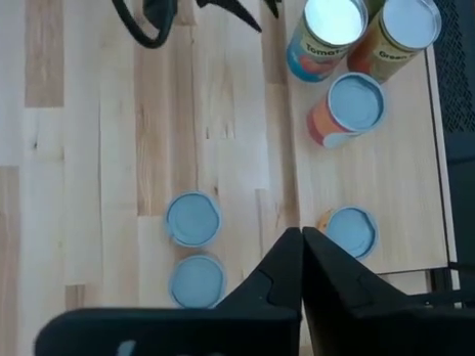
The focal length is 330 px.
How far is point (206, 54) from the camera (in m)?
0.46
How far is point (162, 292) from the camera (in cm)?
42.0
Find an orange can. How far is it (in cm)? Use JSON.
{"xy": [348, 113], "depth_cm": 35.3}
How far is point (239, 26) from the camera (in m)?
0.47
